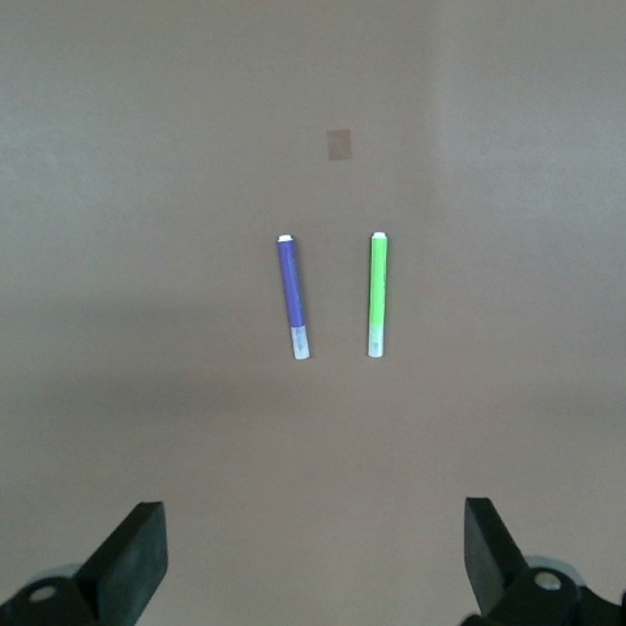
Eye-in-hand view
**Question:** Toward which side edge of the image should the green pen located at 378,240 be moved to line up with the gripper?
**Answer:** Left.

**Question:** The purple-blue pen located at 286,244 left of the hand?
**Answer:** Yes.

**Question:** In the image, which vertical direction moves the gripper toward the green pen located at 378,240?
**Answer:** Up.

